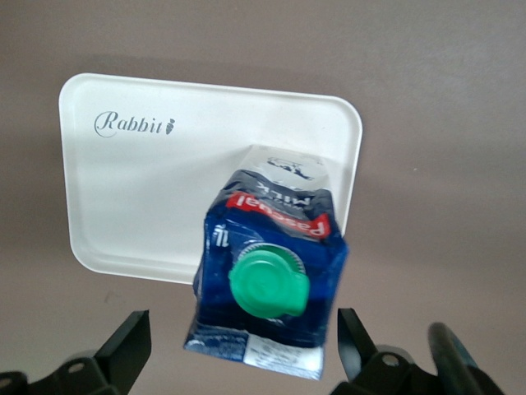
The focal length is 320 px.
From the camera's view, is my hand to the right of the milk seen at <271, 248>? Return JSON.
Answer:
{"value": false}
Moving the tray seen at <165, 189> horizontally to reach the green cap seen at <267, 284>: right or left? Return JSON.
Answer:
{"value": "right"}
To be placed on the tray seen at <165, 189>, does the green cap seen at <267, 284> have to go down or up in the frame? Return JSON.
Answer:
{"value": "up"}
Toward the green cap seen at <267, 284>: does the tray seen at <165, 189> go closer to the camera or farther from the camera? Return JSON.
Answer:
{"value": "closer"}
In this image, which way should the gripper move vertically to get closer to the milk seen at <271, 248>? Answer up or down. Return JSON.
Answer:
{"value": "up"}
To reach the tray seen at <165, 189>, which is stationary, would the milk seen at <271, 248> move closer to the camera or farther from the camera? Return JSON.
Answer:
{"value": "farther"}
